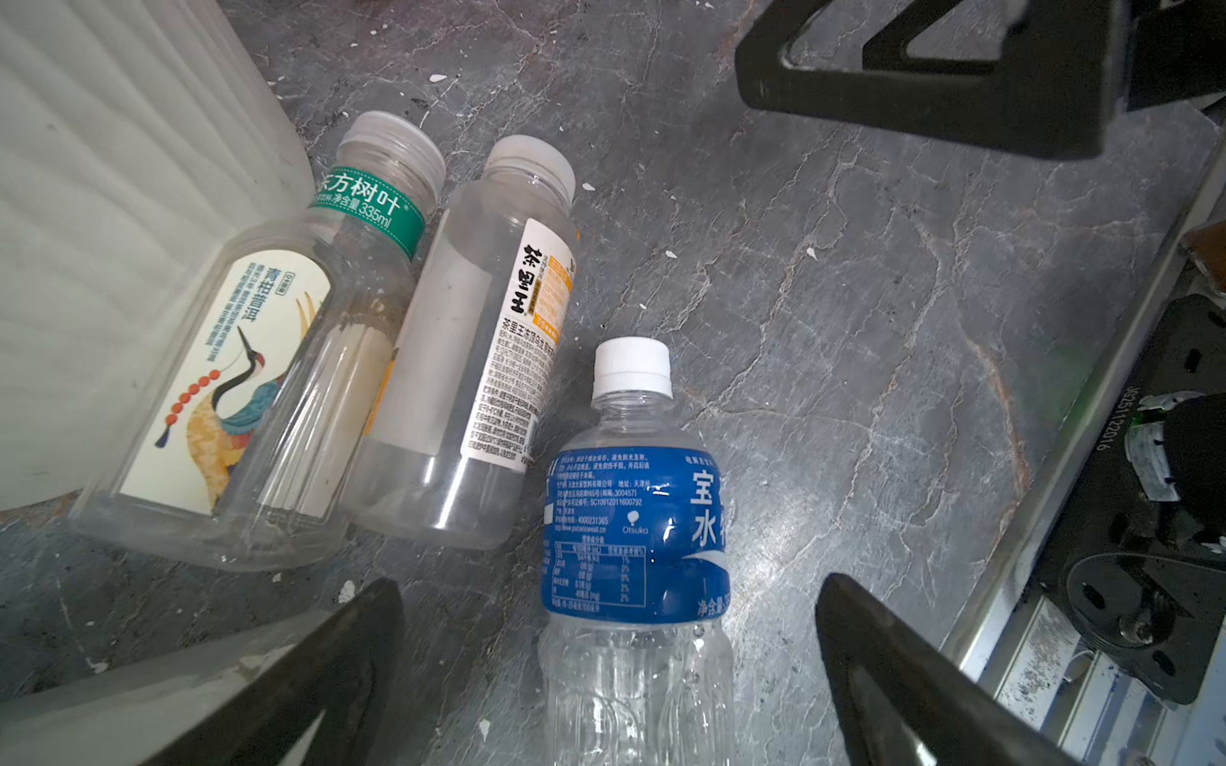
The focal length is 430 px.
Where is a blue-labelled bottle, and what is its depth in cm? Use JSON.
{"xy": [636, 650], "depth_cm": 12.2}
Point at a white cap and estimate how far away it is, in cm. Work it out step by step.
Location: (632, 360)
Endpoints: (594, 368), (669, 367)
Span in the image = √((669 - 594)² + (368 - 367)²) = 75 px
Actual span ≈ 2.8 cm
Depth = focal length · actual span / span in the image = 430 · 2.8 / 75 = 16.1 cm
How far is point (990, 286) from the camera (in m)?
0.243
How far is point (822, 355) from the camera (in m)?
0.220
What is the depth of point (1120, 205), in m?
0.271
